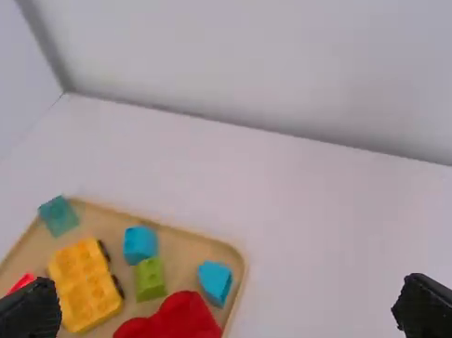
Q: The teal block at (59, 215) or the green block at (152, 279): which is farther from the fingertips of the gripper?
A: teal block
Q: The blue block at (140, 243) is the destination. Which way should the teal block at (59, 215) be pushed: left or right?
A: right
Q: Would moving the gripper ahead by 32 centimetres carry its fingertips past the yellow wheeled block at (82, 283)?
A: yes
